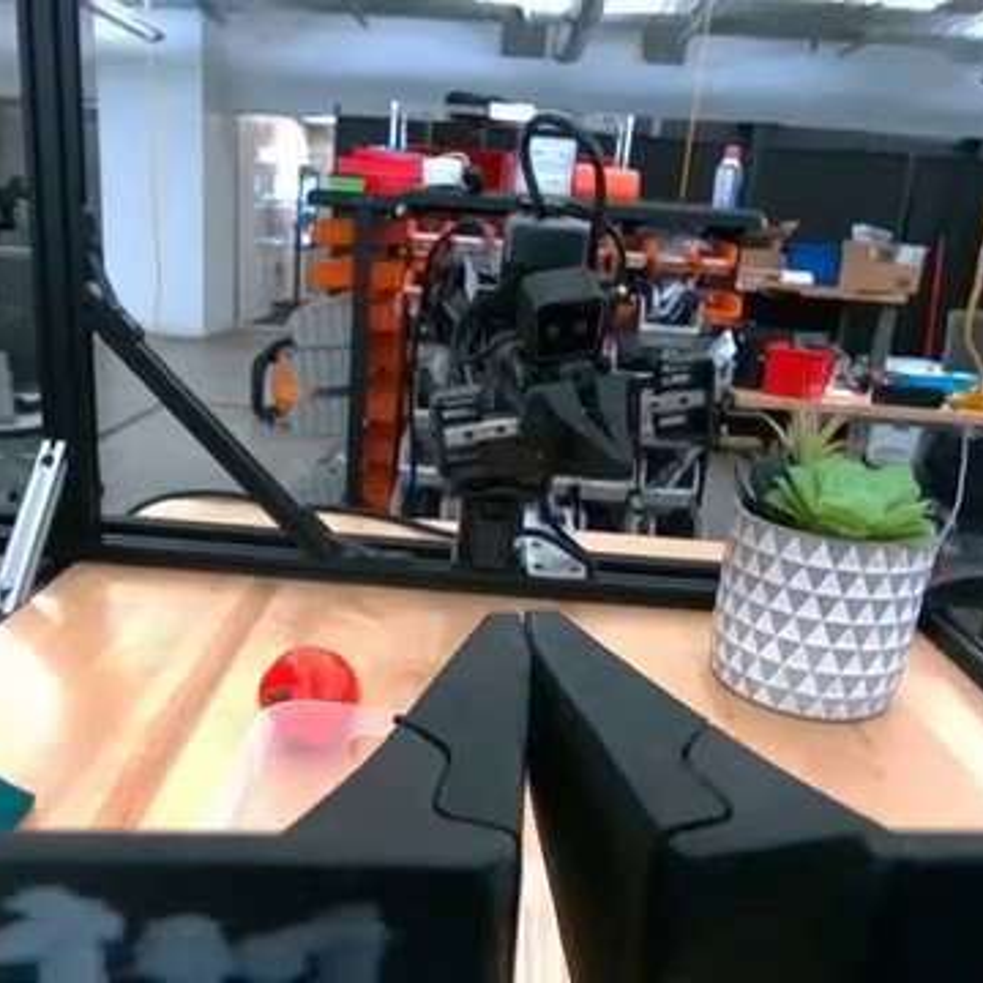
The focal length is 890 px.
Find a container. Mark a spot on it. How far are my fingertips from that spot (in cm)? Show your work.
Where the fingertips would meet: at (520, 649), depth ≈ 10.9 cm
Container: at (795, 367), depth ≈ 227.7 cm
Ahead = object depth - fingertip depth = 227.7 - 10.9 = 216.8 cm
Right of the fingertips ≈ 92.2 cm
Down from the fingertips ≈ -35.6 cm
Total distance = √(ahead² + right² + down²) = √(216.8² + 92.2² + (-35.6)²) = 238.3 cm
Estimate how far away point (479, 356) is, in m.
0.656
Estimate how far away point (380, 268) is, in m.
2.506
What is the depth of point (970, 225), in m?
3.710
